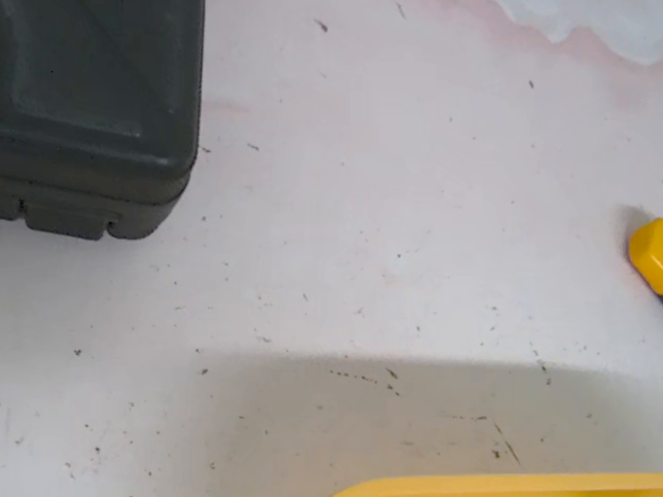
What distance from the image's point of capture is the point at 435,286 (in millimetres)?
334

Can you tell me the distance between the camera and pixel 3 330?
238mm

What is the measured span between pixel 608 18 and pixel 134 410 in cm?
35.2

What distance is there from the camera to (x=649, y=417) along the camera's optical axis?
364 mm

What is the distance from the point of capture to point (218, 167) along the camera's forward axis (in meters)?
0.305

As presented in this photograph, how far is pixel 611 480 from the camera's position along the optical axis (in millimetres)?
253

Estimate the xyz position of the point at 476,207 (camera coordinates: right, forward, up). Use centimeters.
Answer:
(6.5, 36.2, 1.6)

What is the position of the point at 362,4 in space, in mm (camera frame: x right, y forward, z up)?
(10, 377, 111)

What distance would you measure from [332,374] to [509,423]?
0.288ft

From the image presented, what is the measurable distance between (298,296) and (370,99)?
0.107m

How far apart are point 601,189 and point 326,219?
0.163 meters

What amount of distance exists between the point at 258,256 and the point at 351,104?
9.2cm

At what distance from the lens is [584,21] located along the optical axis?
0.447 metres

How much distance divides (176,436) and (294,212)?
4.31 inches

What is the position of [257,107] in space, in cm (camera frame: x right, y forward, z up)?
(-3.6, 32.6, 5.8)

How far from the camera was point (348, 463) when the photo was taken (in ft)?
0.927

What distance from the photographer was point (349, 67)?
358mm

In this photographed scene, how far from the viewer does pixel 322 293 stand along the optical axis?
306 mm
